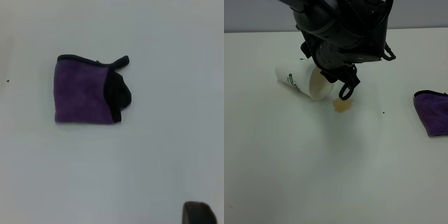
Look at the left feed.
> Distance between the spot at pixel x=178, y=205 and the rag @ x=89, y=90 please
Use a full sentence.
The rag @ x=89, y=90 lies at a distance from the spot at pixel x=178, y=205 of about 20.7 centimetres.
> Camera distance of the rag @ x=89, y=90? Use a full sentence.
Judging by eye, the rag @ x=89, y=90 is 57.0 centimetres from the camera.
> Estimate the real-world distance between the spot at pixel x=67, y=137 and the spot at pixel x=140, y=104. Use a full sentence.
Taking depth into account, the spot at pixel x=67, y=137 and the spot at pixel x=140, y=104 are 12.0 centimetres apart.
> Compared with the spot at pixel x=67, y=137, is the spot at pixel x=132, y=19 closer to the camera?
No
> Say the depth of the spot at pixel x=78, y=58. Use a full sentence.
The distance between the lens and the spot at pixel x=78, y=58 is 60.3 centimetres.
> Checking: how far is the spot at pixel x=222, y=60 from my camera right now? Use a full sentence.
The camera is separated from the spot at pixel x=222, y=60 by 63.4 centimetres.
